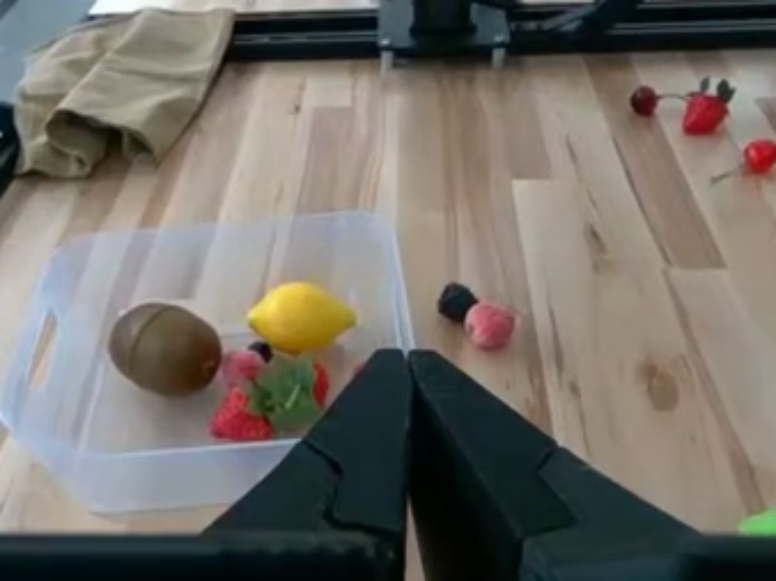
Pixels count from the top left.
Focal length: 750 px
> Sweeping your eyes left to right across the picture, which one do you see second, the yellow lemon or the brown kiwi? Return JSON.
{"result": "the yellow lemon"}
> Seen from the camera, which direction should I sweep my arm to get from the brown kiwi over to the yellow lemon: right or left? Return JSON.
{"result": "right"}
